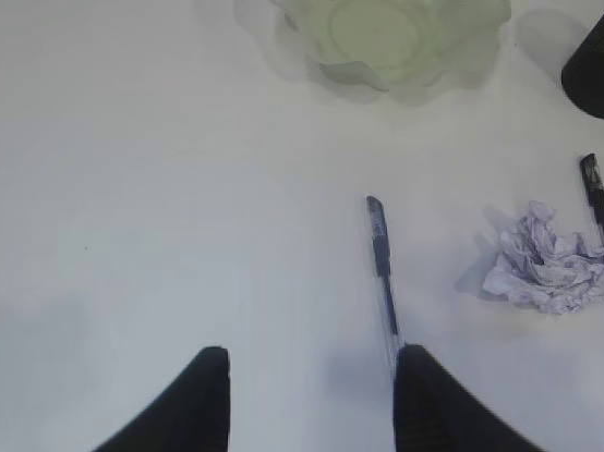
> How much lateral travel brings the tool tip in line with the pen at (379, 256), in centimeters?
5.6 right
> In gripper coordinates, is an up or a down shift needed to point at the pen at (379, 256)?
down
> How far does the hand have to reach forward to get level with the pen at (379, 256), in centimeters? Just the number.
28.3
